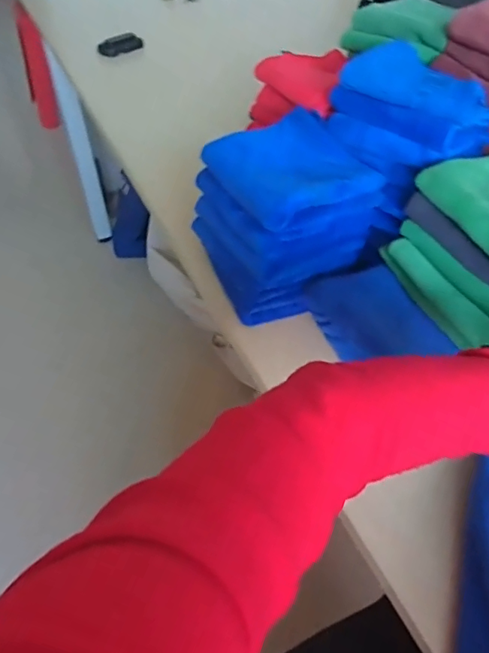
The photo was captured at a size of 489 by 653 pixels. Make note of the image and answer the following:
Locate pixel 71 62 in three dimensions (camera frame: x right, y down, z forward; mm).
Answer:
(-536, -827, 1567)

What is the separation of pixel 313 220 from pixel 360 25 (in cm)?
36.7

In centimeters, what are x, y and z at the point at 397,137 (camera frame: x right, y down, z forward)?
(17.6, -21.7, 54.5)

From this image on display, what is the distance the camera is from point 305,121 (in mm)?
610

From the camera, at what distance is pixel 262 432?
244 mm

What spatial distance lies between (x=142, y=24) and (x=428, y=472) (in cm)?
161.2

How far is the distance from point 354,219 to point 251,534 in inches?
17.78

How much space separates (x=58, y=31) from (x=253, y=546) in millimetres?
1716

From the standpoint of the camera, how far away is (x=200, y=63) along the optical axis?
1.62 meters

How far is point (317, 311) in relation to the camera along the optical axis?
1.999 feet

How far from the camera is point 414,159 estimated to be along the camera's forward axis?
544 millimetres

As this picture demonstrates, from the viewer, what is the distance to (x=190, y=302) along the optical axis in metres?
1.69

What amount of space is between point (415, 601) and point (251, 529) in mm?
291

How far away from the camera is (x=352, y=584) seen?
62.6cm

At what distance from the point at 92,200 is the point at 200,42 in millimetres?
649

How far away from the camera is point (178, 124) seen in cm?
171.8

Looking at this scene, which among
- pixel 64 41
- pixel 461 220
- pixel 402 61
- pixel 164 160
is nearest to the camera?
pixel 461 220

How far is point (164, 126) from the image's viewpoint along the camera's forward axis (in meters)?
1.71

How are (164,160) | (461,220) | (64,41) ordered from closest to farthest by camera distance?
(461,220)
(64,41)
(164,160)

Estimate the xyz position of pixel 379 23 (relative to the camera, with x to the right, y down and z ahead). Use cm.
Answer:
(19.4, -43.5, 67.3)

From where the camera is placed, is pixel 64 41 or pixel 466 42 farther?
pixel 64 41

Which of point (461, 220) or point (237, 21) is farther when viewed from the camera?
point (237, 21)

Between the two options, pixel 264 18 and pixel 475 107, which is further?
pixel 264 18
